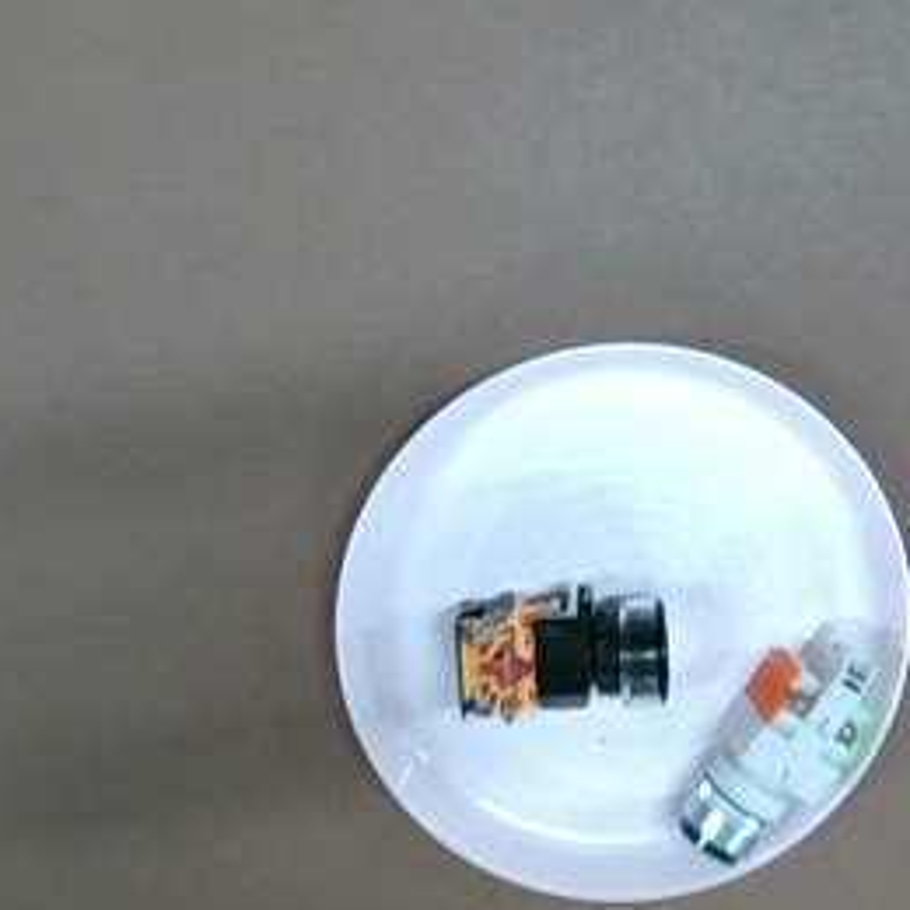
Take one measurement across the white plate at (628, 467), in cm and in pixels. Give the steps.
Physical size ~ 18.5 cm
Edge pixels: (496, 871), (748, 367)
Size in pixels = sqrt((748 - 496)**2 + (871 - 367)**2) = 563 px
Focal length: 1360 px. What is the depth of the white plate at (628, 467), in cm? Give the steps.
Distance from the camera = focal length * physical size / size in pixels = 1360 * 18.5 / 563 = 44.7 cm
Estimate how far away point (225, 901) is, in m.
0.471
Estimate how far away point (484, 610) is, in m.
0.433
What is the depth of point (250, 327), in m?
0.426
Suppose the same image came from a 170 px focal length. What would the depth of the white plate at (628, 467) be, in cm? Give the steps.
Distance from the camera = focal length * physical size / size in pixels = 170 * 18.5 / 563 = 5.6 cm
